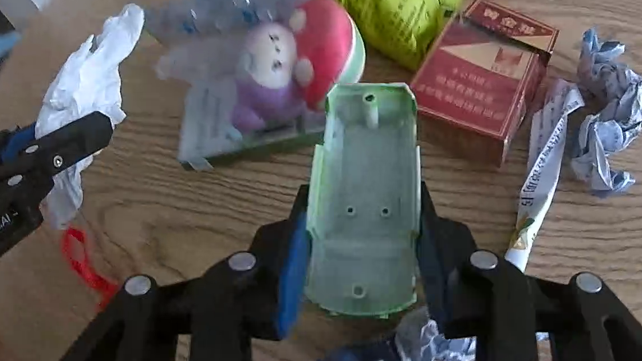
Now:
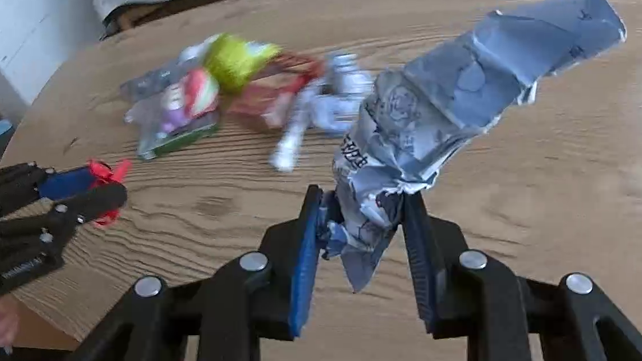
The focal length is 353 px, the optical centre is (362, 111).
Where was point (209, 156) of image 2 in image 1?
hidden
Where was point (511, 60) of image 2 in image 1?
moved
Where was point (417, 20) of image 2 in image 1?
out of view
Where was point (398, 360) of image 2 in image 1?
out of view
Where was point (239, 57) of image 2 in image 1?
out of view
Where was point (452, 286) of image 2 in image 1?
on the gripper
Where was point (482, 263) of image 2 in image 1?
on the gripper
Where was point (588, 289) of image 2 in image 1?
on the gripper
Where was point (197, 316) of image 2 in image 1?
on the gripper
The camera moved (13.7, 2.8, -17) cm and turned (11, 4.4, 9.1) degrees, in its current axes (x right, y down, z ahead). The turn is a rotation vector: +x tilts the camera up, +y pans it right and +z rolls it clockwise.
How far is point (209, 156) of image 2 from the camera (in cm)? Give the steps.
Match in image 1: hidden, so can't triangulate
Depth by eye ≈ 33.4 cm
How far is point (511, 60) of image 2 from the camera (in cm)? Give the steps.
Match in image 1: it moved, so can't triangulate
Depth by eye ≈ 8.2 cm
